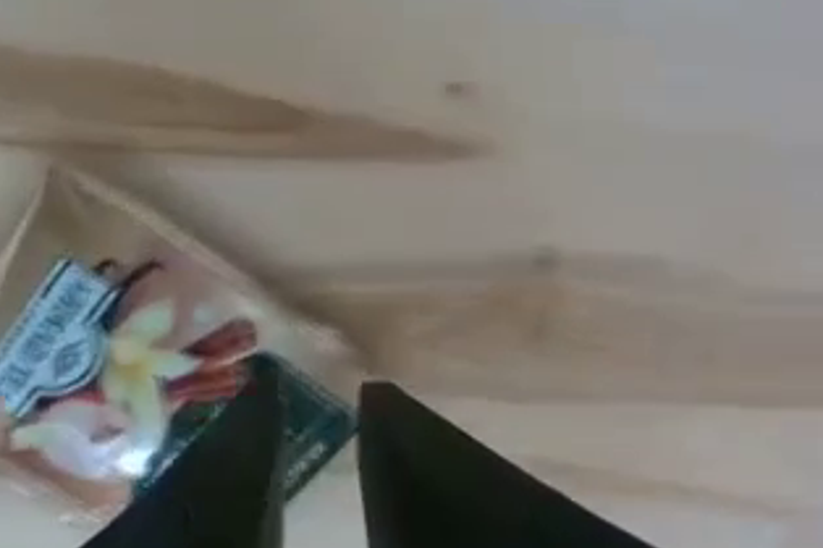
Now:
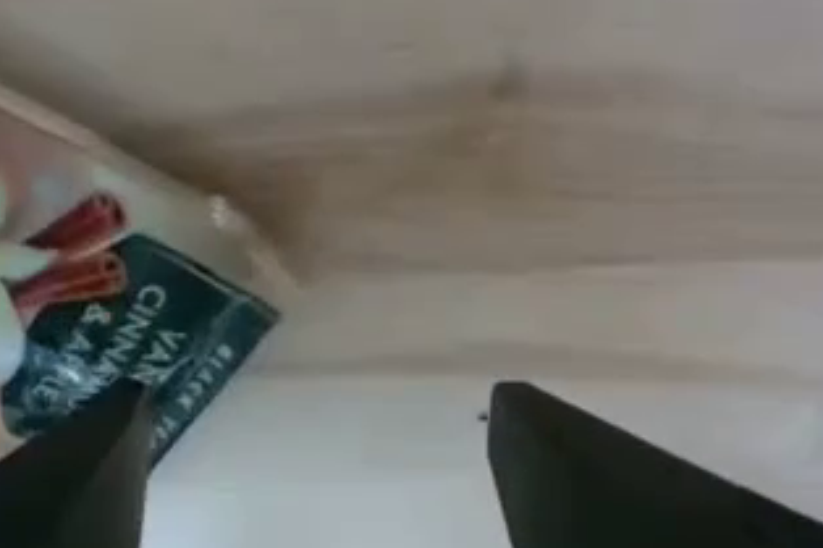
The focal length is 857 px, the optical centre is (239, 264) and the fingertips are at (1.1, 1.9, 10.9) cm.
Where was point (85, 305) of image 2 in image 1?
[216, 403]
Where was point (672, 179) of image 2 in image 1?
[670, 339]
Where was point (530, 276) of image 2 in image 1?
[556, 406]
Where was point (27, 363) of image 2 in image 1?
[160, 448]
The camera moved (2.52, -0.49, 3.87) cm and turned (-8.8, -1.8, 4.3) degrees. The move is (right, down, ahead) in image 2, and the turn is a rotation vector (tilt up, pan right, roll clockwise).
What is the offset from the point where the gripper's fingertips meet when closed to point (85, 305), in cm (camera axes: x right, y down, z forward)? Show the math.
Match in image 1: (216, 403)
Lens distortion: small
With the camera's turn undone = (216, 403) rotated by (8.8, 1.8, -4.3) degrees = (249, 271)
Shift in x = 249 − 85 = 164 px
Pixels from centre = 249 − 239 = 10 px
Depth = (focal length × move right − pixels from centre × move ahead) ÷ shift = (857 × 2.52 − 10 × 3.87) ÷ 164 = (2159.64 − 38.7) ÷ 164 = 2120.94 ÷ 164 = 12.9 cm
Right of the camera = (x − centre x) × depth ÷ focal length = (85 − 239) × 12.9 ÷ 857 = -2.3 cm
Down from the camera = (y − centre y) × depth ÷ focal length = (305 − 264) × 12.9 ÷ 857 = 0.6 cm
Offset = (right, down, depth) − fingertips = (-2.3, 0.6, 12.9) − (1.1, 1.9, 10.9) = (-3.4, -1.3, 2.0) cm
Between the fingers? no
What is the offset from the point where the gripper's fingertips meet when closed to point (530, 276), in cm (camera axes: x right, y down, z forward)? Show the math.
Match in image 1: (556, 406)
Lens distortion: small
With the camera's turn undone = (556, 406) rotated by (8.8, 1.8, -4.3) degrees = (588, 249)
Shift in x = 588 − 530 = 58 px
Pixels from centre = 588 − 239 = 349 px
Depth = (focal length × move right − pixels from centre × move ahead) ÷ shift = (857 × 2.52 − 349 × 3.87) ÷ 58 = (2159.64 − 1350.63) ÷ 58 = 809.01 ÷ 58 = 13.9 cm
Right of the camera = (x − centre x) × depth ÷ focal length = (530 − 239) × 13.9 ÷ 857 = 4.7 cm
Down from the camera = (y − centre y) × depth ÷ focal length = (276 − 264) × 13.9 ÷ 857 = 0.2 cm
Offset = (right, down, depth) − fingertips = (4.7, 0.2, 13.9) − (1.1, 1.9, 10.9) = (3.6, -1.7, 3.0) cm
Between the fingers? no
